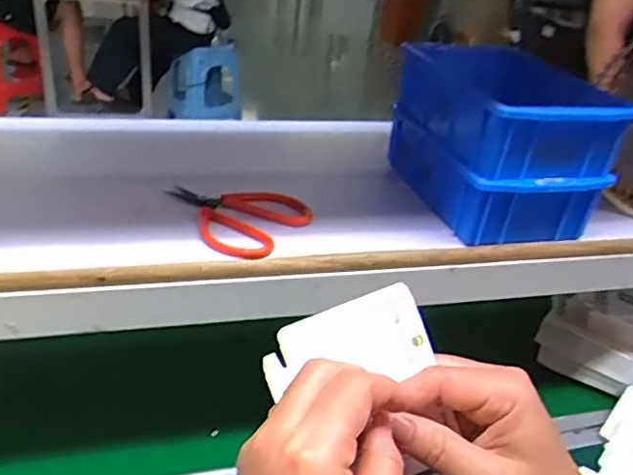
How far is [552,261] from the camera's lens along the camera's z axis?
1.718ft

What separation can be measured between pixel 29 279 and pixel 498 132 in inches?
14.11

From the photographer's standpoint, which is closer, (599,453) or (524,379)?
(524,379)

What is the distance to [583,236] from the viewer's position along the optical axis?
1.748ft

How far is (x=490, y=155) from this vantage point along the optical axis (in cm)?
50.2

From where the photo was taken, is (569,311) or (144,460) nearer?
(144,460)

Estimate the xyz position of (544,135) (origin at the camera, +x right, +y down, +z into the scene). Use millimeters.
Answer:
(183, -81, 478)

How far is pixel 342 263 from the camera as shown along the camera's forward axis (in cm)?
46.7

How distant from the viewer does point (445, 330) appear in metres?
0.719

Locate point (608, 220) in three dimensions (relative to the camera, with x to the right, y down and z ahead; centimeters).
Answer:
(27.9, -1.7, 56.8)

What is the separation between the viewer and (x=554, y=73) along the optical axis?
53.6 centimetres

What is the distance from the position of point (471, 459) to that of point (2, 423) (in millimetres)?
784

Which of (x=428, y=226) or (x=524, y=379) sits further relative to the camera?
(x=428, y=226)

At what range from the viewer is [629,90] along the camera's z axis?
59.6cm

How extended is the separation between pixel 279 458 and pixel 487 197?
305 mm

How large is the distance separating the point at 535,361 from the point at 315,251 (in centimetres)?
37.6

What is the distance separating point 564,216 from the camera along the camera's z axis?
0.510 m

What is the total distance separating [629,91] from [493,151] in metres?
0.211

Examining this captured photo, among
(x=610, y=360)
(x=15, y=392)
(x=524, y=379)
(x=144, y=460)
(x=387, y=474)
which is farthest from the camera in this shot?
(x=15, y=392)

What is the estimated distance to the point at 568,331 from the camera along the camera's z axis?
0.691 m

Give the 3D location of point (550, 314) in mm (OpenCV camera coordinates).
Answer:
(276, 91, 702)

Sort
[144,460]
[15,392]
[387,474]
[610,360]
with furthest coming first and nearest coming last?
[15,392], [610,360], [144,460], [387,474]

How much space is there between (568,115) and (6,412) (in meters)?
0.826
